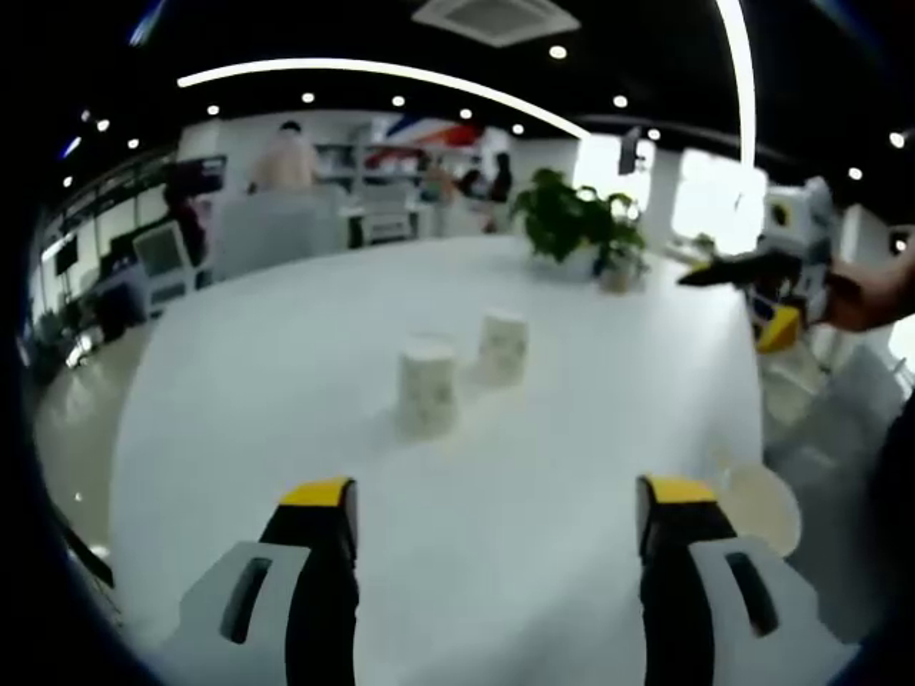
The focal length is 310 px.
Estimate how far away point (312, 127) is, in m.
3.124
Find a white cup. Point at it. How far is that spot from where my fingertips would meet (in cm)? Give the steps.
Where the fingertips would meet: at (483, 469), depth ≈ 12.4 cm
White cup: at (426, 403), depth ≈ 27.1 cm
Ahead = object depth − fingertip depth = 27.1 − 12.4 = 14.7 cm
Right of the fingertips ≈ -5.4 cm
Down from the fingertips ≈ -0.3 cm
Total distance = √(ahead² + right² + down²) = √(14.7² + (-5.4)² + (-0.3)²) = 15.7 cm
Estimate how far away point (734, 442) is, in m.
0.290
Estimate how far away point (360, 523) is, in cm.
19.3
